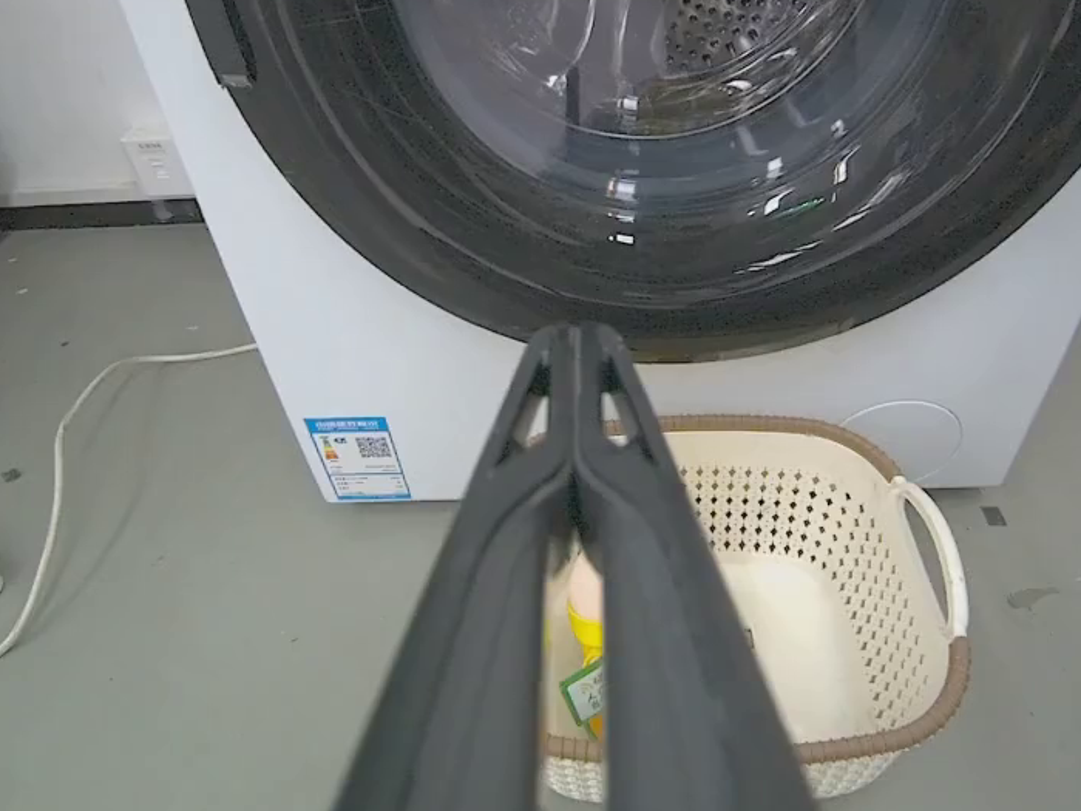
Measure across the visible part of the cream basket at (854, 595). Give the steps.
Actual span ≈ 23.3 cm
Endpoints: (780, 418), (916, 743)
Apparent span = √((916 - 780)² + (743 - 418)²) = 352 px
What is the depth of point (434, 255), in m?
0.460
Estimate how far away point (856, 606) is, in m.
0.579
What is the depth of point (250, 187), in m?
0.477
